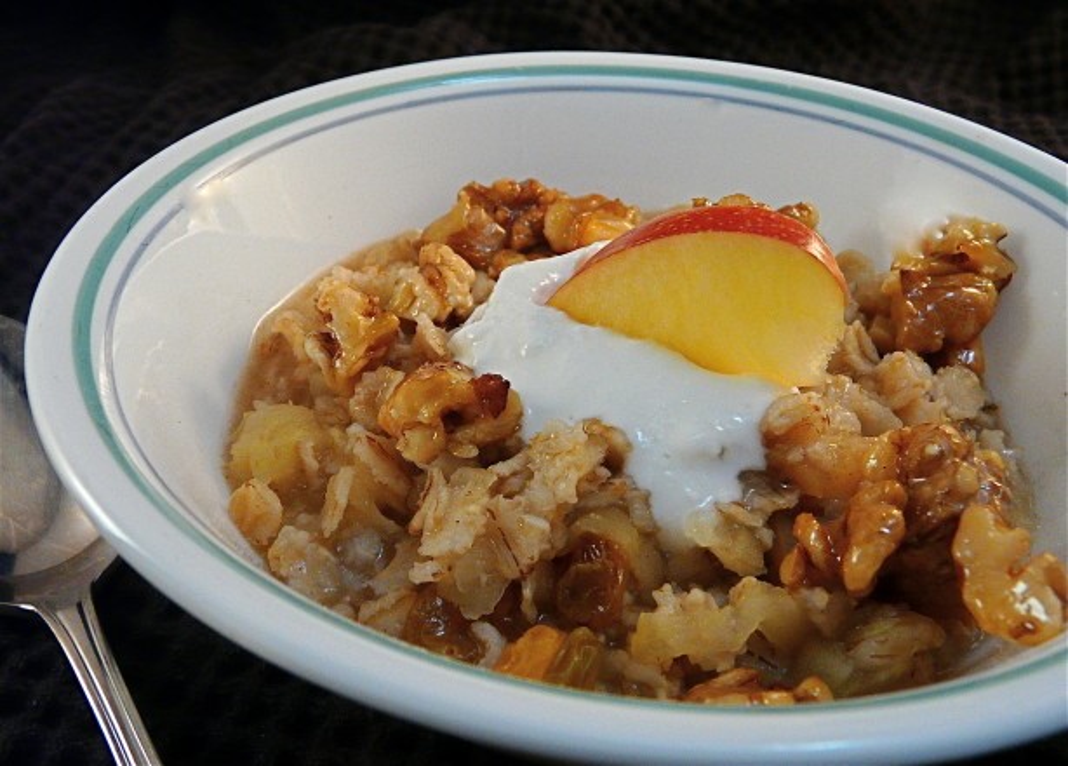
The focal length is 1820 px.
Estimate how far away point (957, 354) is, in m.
0.347
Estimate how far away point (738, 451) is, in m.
0.309
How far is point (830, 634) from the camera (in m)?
0.291
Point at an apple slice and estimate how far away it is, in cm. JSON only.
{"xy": [719, 289], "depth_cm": 31.7}
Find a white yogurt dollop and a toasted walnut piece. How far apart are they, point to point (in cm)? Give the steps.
White yogurt dollop: at (621, 394), depth ≈ 31.3 cm
Toasted walnut piece: at (948, 293), depth ≈ 34.4 cm
Gap in the image plane ≈ 6.6 cm
Depth gap = 34.4 - 31.3 = 3.1 cm
Straight-line distance = sqrt(gap in the image plane^2 + depth gap^2) = sqrt(6.6^2 + 3.1^2) = 7.3 cm
